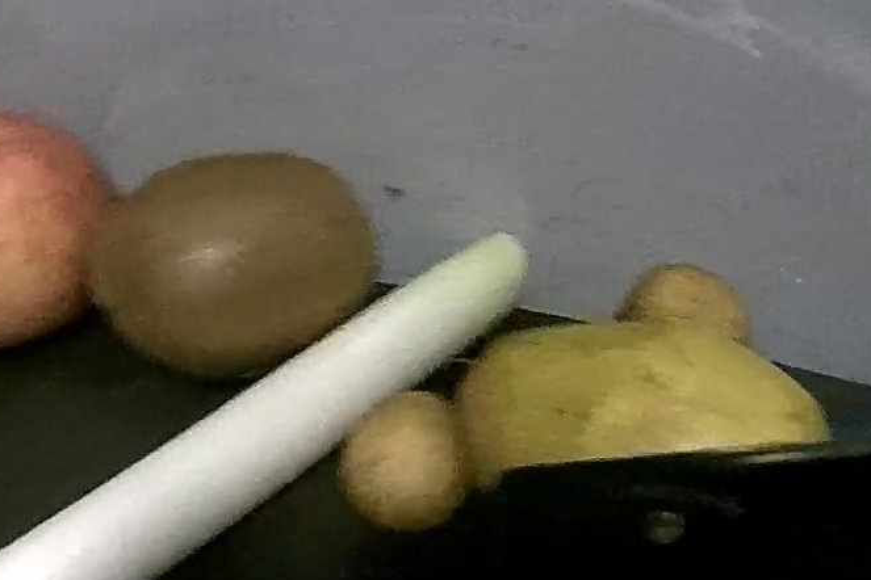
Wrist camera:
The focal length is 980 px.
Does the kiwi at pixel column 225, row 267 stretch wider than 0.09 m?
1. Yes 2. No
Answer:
2.
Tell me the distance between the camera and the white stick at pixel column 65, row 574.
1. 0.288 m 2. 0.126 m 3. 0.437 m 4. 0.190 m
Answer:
4.
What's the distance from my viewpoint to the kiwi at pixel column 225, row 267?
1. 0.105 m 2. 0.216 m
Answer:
2.
